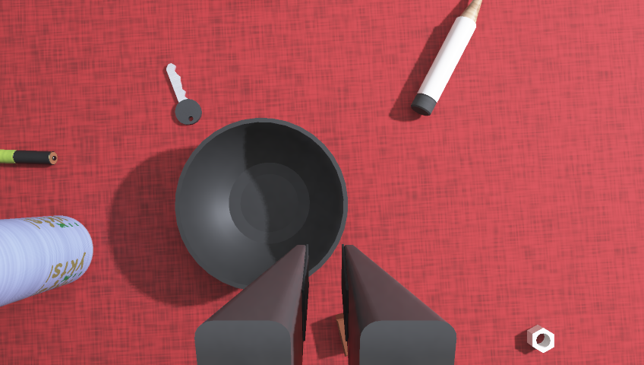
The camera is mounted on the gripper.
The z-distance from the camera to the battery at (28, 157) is 0.312 m.
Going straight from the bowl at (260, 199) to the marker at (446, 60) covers 0.175 m.
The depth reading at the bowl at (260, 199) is 0.317 m.
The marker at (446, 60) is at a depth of 0.307 m.
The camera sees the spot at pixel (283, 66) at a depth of 0.324 m.
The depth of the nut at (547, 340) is 0.312 m.
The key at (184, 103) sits 0.320 m from the camera.
